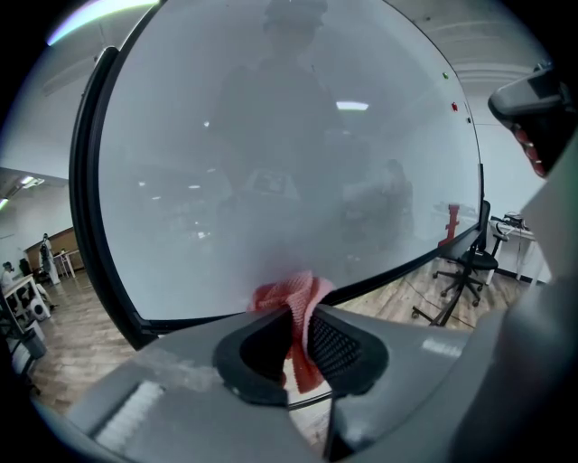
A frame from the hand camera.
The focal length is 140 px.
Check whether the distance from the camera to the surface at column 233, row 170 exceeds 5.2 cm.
yes

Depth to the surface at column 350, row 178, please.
I'd estimate 11.3 cm.

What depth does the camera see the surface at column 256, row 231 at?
I'd say 10.2 cm.

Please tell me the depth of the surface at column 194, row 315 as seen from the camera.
10.1 cm.

